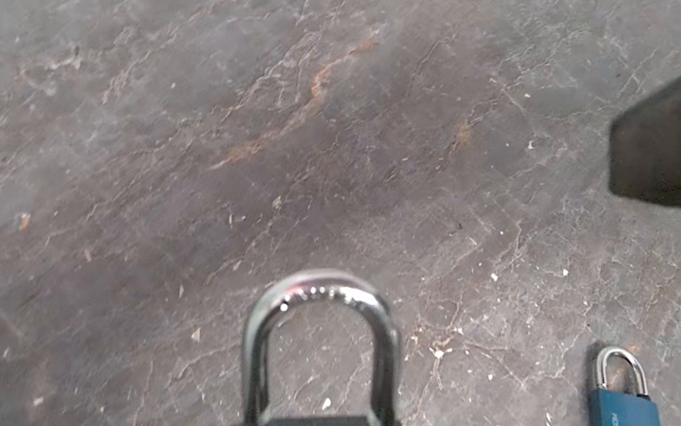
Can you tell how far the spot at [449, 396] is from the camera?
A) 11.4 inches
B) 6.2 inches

A

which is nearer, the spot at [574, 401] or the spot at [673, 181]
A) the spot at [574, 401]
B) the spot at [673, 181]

B

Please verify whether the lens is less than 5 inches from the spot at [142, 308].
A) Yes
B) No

B

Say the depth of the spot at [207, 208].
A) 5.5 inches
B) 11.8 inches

B

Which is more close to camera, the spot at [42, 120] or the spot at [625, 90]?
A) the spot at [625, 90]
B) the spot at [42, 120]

B

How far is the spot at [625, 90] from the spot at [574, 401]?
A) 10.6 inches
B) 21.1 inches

A

